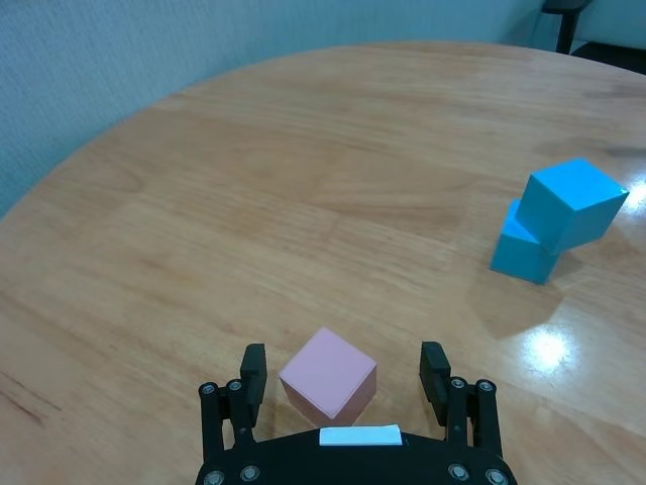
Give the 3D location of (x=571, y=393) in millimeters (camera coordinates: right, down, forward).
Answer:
(115, 67, 178)

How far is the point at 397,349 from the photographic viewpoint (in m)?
0.202

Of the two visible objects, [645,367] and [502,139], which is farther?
[502,139]

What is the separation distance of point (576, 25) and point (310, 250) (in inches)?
50.65

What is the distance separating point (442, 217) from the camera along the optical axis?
262 mm

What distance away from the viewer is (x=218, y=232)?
277mm

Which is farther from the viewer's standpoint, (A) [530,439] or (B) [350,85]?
(B) [350,85]

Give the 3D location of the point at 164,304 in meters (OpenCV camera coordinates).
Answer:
(-0.093, 0.035, 0.238)

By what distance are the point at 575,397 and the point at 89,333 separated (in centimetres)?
25.6

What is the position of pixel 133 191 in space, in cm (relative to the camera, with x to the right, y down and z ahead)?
(-15.1, -4.5, 32.2)

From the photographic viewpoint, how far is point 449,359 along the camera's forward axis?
0.195 m

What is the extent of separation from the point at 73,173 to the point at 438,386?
1.159 ft

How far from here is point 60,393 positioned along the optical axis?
8.09 inches

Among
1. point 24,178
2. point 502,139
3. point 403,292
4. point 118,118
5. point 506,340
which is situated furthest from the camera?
point 118,118

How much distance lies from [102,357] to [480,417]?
19.5cm

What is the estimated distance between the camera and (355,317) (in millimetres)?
217

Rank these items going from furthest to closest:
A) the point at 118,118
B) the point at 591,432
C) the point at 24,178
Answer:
the point at 118,118, the point at 24,178, the point at 591,432

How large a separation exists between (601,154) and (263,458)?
12.43 inches

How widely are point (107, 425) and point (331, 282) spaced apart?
0.136 meters

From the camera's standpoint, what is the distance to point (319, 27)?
0.556 meters

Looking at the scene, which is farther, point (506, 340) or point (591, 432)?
point (506, 340)

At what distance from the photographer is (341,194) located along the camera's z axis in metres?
0.290

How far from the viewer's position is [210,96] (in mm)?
424
